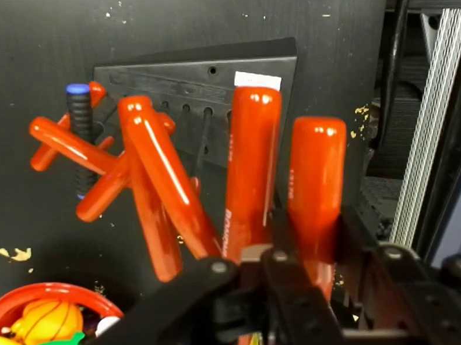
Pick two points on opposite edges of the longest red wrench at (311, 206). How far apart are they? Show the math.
Physical size ≈ 2.0 cm
Edge pixels: (287, 205), (340, 209)
Size in the image = √((340 - 287)² + (209 - 205)²) = 53 px
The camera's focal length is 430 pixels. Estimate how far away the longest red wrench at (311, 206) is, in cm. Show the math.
Depth = focal length · physical size / size in the image = 430 · 2.0 / 53 = 16.2 cm
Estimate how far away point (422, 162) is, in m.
0.410
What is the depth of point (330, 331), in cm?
8.8
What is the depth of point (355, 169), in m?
0.476
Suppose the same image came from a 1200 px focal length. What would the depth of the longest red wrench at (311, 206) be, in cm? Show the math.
Depth = focal length · physical size / size in the image = 1200 · 2.0 / 53 = 45.3 cm
